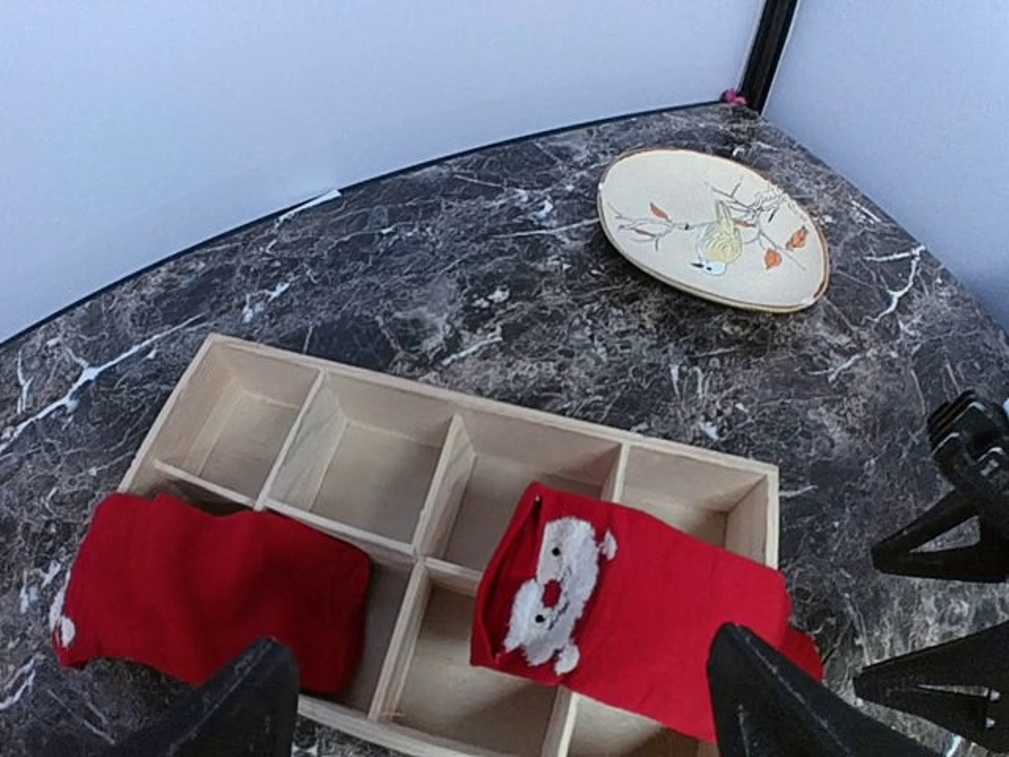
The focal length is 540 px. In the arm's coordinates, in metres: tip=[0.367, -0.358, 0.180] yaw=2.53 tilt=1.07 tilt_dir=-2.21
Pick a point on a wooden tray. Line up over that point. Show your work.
Wooden tray: pixel (404, 469)
Spot straight below the gripper: (487, 706)
Error right in the image ~ -0.044 m
Error up in the image ~ 0.124 m
Image right, in the arm's axes = (cos(yaw), sin(yaw)) = (cos(2.53), sin(2.53)) = (-0.819, 0.574)
Image up, in the arm's axes = (-sin(yaw), cos(yaw)) = (-0.574, -0.819)
Move = error right * image right + error up * image up = -0.044 * (-0.819, 0.574) + 0.124 * (-0.574, -0.819) = (-0.035, -0.127) m
Goal = tip + move = (0.367, -0.358) + (-0.035, -0.127) = (0.332, -0.485) m
Length of the move = sqrt((-0.035)**2 + (-0.127)**2) = 0.132 m
Lined up to begin with (within 0.02 m)? 0.132 >= 0.02, so no
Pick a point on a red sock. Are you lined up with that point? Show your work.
Red sock: pixel (177, 587)
Spot straight below the gripper: (487, 706)
Error right in the image ~ -0.126 m
Error up in the image ~ 0.032 m
Image right, in the arm's axes = (cos(yaw), sin(yaw)) = (cos(2.53), sin(2.53)) = (-0.819, 0.574)
Image up, in the arm's axes = (-sin(yaw), cos(yaw)) = (-0.574, -0.819)
Move = error right * image right + error up * image up = -0.126 * (-0.819, 0.574) + 0.032 * (-0.574, -0.819) = (0.085, -0.099) m
Goal = tip + move = (0.367, -0.358) + (0.085, -0.099) = (0.452, -0.457) m
Length of the move = sqrt(0.085**2 + (-0.099)**2) = 0.130 m
Lined up (within 0.02 m)? 0.130 >= 0.02, so no
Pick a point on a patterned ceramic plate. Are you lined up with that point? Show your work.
Patterned ceramic plate: pixel (696, 220)
Spot straight below the gripper: (487, 706)
Error right in the image ~ 0.171 m
Error up in the image ~ 0.336 m
Image right, in the arm's axes = (cos(yaw), sin(yaw)) = (cos(2.53), sin(2.53)) = (-0.819, 0.574)
Image up, in the arm's axes = (-sin(yaw), cos(yaw)) = (-0.574, -0.819)
Move = error right * image right + error up * image up = 0.171 * (-0.819, 0.574) + 0.336 * (-0.574, -0.819) = (-0.333, -0.177) m
Goal = tip + move = (0.367, -0.358) + (-0.333, -0.177) = (0.034, -0.535) m
Length of the move = sqrt((-0.333)**2 + (-0.177)**2) = 0.377 m
Lined up (within 0.02 m)? 0.377 >= 0.02, so no
